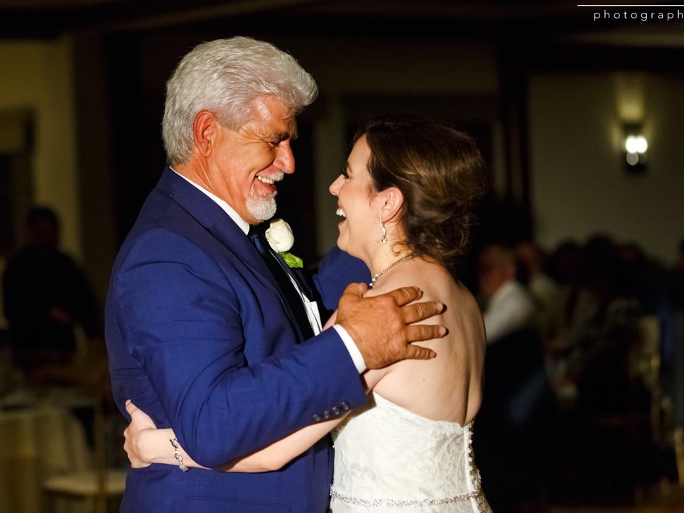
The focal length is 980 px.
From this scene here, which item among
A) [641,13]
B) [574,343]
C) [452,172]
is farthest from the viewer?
[641,13]

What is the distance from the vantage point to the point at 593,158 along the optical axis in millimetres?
9808

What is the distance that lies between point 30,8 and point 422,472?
6207 mm

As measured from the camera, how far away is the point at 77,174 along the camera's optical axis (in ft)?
24.5

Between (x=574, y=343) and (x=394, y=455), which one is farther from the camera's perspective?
(x=574, y=343)

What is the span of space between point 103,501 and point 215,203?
10.8 feet

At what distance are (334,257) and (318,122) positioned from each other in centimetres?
610

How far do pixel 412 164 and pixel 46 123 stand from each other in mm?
6650

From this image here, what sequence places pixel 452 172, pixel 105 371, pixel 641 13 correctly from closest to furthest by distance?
pixel 452 172 → pixel 105 371 → pixel 641 13

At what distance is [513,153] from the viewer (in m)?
9.02

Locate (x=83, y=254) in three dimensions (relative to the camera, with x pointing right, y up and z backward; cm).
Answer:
(-195, 1, -739)

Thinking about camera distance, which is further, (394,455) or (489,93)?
(489,93)

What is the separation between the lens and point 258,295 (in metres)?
1.64

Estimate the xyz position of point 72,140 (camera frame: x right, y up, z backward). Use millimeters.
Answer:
(-2069, 892, -7522)

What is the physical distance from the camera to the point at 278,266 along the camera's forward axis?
1.93m

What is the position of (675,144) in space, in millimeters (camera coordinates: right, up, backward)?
(3502, 1174, -10396)

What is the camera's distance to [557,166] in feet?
31.3

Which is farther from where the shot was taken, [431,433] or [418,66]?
[418,66]

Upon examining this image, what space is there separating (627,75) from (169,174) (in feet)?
29.4

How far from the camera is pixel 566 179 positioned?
9593mm

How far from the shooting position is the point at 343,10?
8.05m

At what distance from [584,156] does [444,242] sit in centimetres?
821

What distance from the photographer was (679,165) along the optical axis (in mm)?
10407
